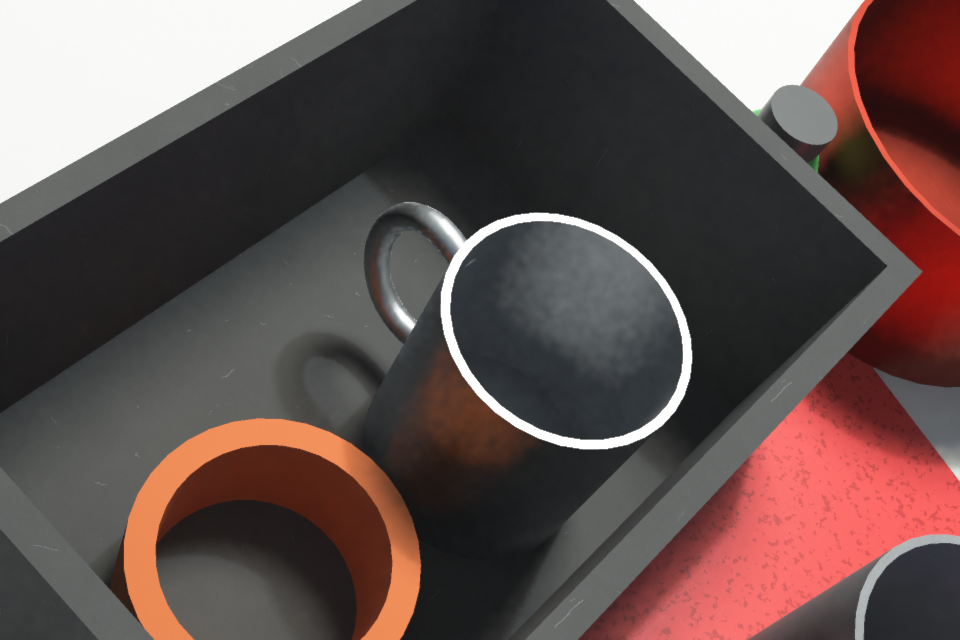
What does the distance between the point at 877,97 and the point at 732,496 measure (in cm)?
25.3

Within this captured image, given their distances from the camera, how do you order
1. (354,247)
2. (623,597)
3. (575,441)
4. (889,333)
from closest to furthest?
(575,441)
(623,597)
(354,247)
(889,333)

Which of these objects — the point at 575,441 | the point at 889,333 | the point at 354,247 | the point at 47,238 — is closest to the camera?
the point at 47,238

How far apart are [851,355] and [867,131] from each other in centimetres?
11.4

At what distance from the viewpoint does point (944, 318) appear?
1.927 feet

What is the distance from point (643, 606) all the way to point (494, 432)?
0.133m

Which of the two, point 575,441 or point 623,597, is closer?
point 575,441

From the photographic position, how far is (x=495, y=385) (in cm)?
55.1

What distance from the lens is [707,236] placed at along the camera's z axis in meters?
0.545

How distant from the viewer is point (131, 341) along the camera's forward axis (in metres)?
0.514

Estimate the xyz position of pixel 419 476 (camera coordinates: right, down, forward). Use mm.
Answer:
(-21, 55, 483)

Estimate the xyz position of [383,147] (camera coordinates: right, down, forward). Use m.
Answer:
(-0.040, -0.072, 0.582)

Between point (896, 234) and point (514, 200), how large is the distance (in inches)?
6.34

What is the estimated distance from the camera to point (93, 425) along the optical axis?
1.619 ft

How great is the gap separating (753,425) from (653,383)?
5.3cm

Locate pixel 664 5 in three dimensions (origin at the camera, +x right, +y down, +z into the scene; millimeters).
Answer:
(94, -160, 705)

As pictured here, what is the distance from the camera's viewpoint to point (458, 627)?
1.641 ft

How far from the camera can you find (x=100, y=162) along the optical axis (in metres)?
0.410

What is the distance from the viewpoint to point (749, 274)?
1.773 ft

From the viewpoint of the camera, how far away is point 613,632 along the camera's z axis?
1.713ft

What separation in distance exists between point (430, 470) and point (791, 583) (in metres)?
0.173

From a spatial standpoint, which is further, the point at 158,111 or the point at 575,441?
the point at 158,111
